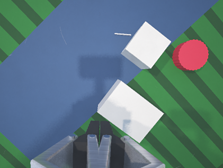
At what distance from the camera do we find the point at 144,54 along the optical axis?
8.49 inches

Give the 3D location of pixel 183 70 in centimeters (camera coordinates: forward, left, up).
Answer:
(27.9, -14.8, 2.7)

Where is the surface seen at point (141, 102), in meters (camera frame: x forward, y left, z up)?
(0.224, -0.051, -0.031)

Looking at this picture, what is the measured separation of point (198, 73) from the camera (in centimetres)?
28.1

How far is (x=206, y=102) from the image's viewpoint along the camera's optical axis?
0.947 feet

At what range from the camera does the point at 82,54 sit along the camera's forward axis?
260 millimetres

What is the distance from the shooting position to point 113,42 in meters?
0.262

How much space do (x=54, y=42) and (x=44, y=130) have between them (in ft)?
0.617

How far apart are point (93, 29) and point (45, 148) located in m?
0.272

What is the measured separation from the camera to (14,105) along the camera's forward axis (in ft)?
0.847

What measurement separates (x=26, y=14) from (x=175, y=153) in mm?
428

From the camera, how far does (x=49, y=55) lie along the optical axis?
255mm

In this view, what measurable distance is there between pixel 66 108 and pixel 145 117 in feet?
0.520

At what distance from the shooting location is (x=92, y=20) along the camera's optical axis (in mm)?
255

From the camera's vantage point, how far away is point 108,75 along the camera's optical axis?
267 millimetres

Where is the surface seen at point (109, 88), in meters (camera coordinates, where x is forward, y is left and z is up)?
(0.270, 0.005, -0.009)

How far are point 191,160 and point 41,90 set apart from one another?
1.193 ft
